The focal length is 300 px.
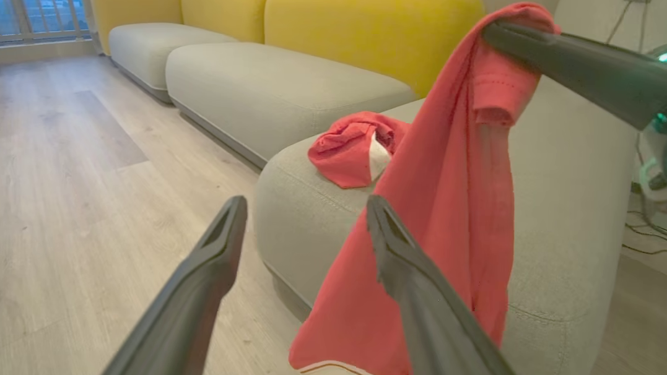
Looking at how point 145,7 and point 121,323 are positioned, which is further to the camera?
point 145,7

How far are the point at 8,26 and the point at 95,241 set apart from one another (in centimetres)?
319.0

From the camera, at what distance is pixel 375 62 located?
1265mm

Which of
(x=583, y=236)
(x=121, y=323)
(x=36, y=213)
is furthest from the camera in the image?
(x=36, y=213)

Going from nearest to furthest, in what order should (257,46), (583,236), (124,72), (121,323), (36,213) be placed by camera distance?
(583,236) → (121,323) → (36,213) → (257,46) → (124,72)

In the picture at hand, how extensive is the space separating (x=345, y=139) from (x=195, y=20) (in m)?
2.445

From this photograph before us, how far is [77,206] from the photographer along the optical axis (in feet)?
2.939

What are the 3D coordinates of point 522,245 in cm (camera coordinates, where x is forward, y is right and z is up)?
(39.0, 23.3, -7.2)

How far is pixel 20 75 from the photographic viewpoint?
1.979m

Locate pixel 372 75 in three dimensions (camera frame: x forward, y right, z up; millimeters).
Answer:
(1136, 146, 426)

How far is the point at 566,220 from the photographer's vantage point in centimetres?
43.5

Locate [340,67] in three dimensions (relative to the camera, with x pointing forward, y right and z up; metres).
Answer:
(1.182, 0.025, 0.479)

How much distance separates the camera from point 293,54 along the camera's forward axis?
1355 mm

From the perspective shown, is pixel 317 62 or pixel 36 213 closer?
pixel 36 213

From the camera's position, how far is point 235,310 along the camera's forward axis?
0.673m

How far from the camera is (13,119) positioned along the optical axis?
1370mm

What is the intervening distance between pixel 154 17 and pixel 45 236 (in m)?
2.212

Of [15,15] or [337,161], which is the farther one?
[15,15]

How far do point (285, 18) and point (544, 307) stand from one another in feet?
5.601

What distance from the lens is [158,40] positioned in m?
1.528

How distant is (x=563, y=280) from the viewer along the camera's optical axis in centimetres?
36.4

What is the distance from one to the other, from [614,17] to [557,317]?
131.9 cm

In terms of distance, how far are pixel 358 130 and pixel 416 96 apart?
2.629 feet
